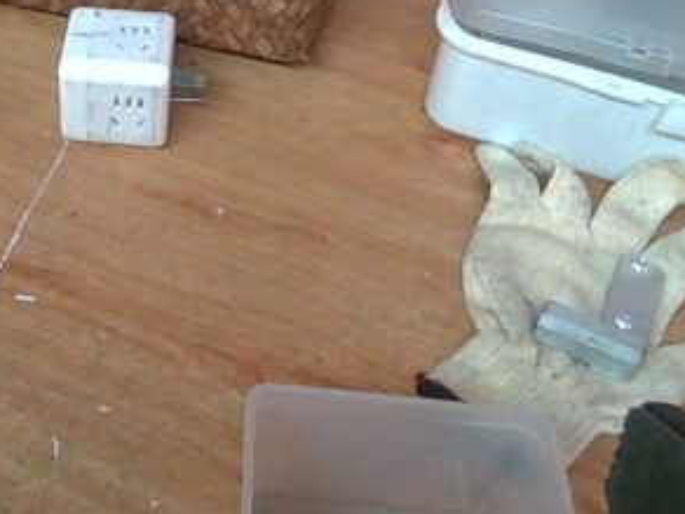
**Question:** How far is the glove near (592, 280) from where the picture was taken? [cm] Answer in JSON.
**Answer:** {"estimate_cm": 48.6}

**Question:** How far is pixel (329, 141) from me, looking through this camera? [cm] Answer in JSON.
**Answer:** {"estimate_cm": 51.9}

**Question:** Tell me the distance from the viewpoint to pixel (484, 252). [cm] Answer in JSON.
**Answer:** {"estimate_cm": 47.9}

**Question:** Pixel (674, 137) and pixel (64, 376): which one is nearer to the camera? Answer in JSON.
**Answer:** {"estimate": "pixel (64, 376)"}

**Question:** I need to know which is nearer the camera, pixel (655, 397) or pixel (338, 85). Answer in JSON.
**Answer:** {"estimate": "pixel (655, 397)"}

